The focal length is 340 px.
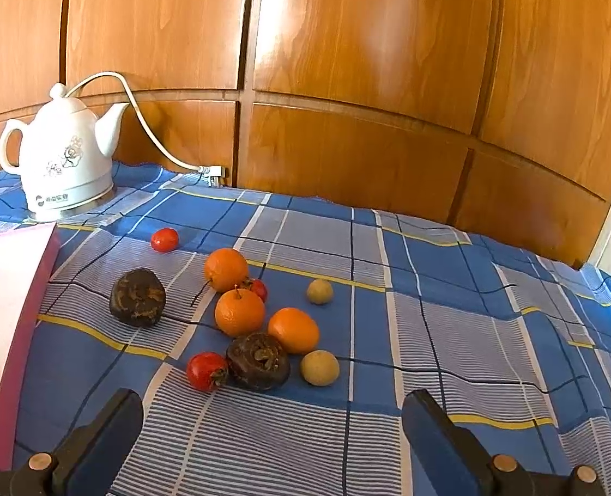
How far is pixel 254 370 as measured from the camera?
8.12 inches

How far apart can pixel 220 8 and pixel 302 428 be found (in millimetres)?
571

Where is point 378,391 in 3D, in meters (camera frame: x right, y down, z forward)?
(0.056, 0.105, 0.229)

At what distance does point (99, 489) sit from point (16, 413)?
164 mm

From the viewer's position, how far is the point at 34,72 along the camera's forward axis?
18.13 inches

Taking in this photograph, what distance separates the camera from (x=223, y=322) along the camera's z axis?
0.801ft

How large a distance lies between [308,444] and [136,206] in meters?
0.394

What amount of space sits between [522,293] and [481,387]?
0.607ft

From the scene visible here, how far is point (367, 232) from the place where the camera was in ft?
1.523

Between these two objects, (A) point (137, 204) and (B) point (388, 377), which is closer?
(B) point (388, 377)

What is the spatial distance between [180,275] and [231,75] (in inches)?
14.00

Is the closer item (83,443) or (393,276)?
(83,443)

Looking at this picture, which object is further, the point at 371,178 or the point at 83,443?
the point at 371,178

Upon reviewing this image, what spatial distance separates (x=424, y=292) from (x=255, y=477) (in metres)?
0.275

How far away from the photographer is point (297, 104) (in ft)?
1.662

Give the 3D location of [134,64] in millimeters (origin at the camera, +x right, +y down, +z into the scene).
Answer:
(-286, -337, 472)

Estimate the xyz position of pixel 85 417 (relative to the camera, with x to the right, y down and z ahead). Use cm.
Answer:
(-13.7, 10.3, 15.6)

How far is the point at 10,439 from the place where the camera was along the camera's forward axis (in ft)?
0.387

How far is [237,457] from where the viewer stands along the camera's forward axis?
16.0cm

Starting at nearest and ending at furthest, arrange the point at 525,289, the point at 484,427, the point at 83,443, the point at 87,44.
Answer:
1. the point at 83,443
2. the point at 484,427
3. the point at 525,289
4. the point at 87,44

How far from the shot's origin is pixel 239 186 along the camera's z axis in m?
0.574

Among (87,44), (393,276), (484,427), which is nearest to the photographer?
(484,427)

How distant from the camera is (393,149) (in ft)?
1.715
